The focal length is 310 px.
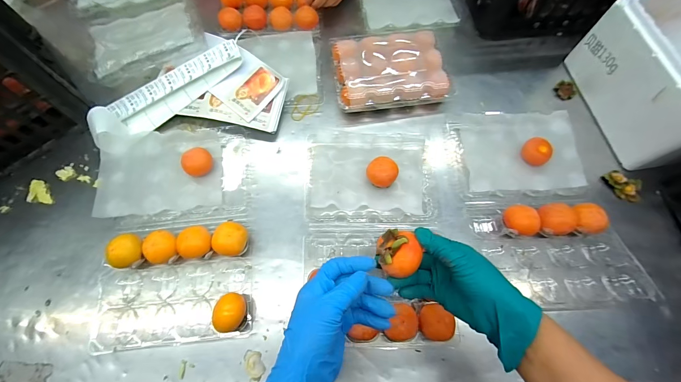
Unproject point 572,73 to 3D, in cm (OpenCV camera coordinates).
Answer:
(46.9, -23.8, 62.1)

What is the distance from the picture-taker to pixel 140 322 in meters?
0.457

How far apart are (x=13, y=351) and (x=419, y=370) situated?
1.920ft

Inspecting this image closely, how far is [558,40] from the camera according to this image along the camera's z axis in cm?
68.7

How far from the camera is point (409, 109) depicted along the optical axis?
0.599m

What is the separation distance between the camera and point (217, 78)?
1.852 feet

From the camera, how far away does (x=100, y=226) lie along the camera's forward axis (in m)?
0.496

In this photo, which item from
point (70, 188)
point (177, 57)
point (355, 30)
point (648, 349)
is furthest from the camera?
point (355, 30)

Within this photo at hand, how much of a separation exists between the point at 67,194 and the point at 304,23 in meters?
0.544

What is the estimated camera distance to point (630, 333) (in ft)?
1.478

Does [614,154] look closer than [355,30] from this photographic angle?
Yes

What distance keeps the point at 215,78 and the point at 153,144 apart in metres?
0.163

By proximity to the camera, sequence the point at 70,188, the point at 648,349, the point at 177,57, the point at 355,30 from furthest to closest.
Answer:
1. the point at 355,30
2. the point at 177,57
3. the point at 70,188
4. the point at 648,349

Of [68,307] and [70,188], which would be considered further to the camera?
[70,188]

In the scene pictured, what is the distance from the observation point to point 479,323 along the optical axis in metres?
0.307

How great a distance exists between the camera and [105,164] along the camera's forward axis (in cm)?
51.5

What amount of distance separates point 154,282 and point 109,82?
0.401 m

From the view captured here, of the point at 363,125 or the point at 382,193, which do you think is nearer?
the point at 382,193

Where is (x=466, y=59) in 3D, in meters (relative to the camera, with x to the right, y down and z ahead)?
(0.279, -0.291, 0.680)

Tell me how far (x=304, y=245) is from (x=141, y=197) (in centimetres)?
28.9

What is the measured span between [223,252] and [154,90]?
357 mm

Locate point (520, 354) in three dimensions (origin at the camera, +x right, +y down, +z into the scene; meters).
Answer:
(0.169, 0.153, 0.286)

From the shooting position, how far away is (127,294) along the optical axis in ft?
1.555
